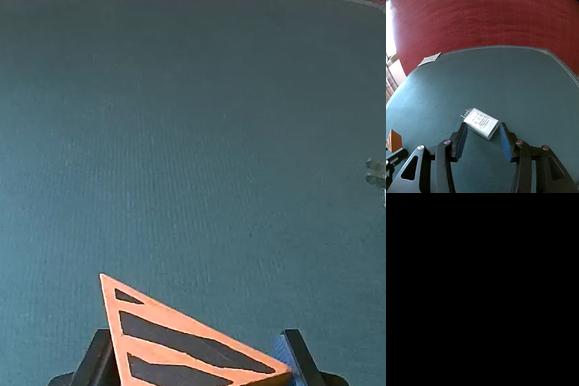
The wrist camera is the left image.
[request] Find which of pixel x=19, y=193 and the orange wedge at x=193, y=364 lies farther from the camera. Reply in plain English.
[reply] Measured from the camera, the farther of pixel x=19, y=193 and the orange wedge at x=193, y=364 is pixel x=19, y=193.
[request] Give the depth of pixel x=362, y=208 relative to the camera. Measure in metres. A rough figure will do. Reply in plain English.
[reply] The camera is separated from pixel x=362, y=208 by 0.19 metres.
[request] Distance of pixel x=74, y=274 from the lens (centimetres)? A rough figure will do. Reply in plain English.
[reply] Along the camera's viewing axis, pixel x=74, y=274 is 15 centimetres out.
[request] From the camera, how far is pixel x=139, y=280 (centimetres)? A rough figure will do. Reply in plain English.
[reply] The camera is separated from pixel x=139, y=280 by 15 centimetres.
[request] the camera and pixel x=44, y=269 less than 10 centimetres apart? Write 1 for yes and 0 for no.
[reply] 0
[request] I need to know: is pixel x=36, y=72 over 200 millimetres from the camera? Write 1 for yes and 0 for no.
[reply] 1
